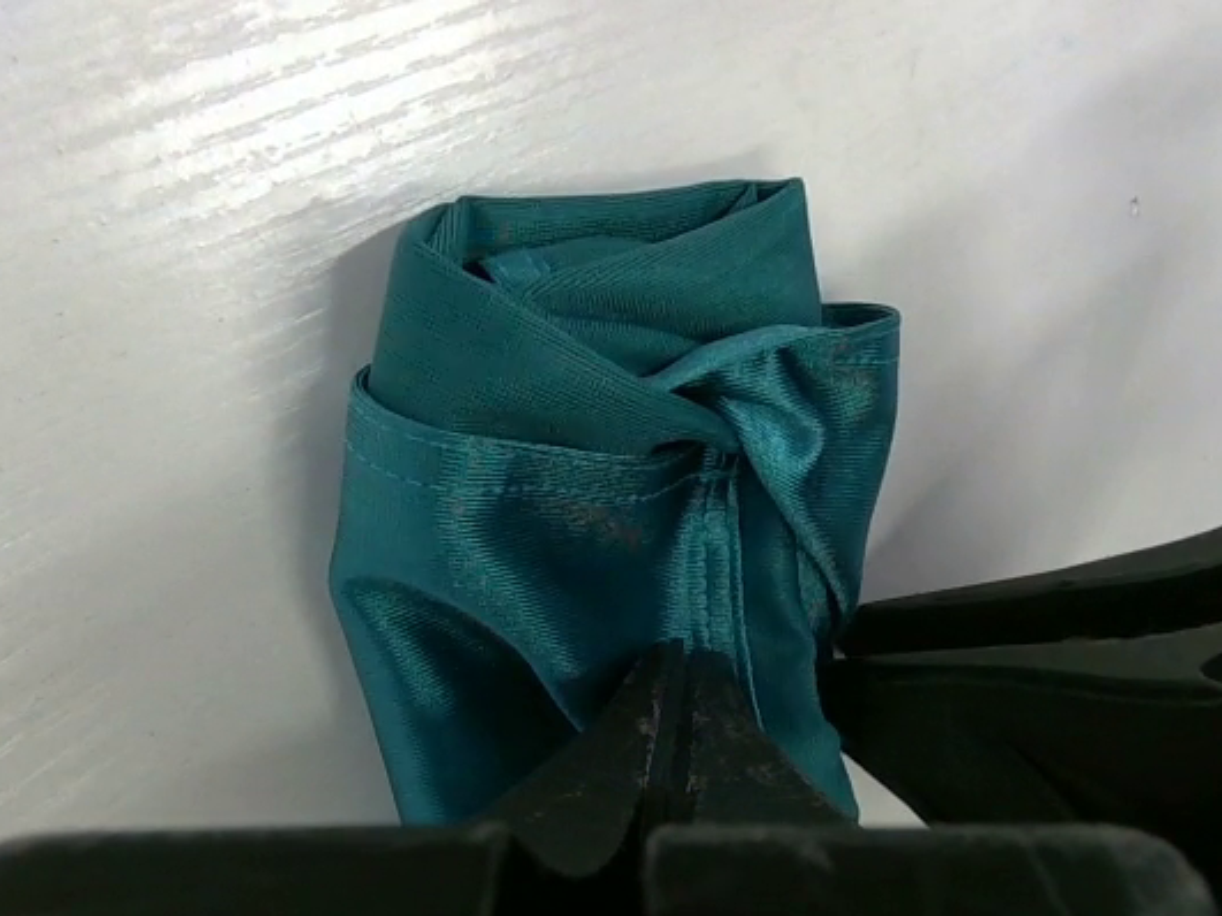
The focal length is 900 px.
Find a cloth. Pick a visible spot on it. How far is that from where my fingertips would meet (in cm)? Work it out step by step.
Where the fingertips would meet: pixel (686, 663), depth ~ 14.9 cm
Cloth: pixel (620, 426), depth ~ 12.3 cm
Forward = object depth - fingertip depth = 12.3 - 14.9 = -2.6 cm
Right of the fingertips ~ -0.8 cm
Down from the fingertips ~ -3.5 cm
Total distance = sqrt(forward**2 + right**2 + down**2) = sqrt((-2.6)**2 + (-0.8)**2 + (-3.5)**2) = 4.4 cm
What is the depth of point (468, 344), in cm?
11.4
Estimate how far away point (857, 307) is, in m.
0.155
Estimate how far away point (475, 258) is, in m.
0.124
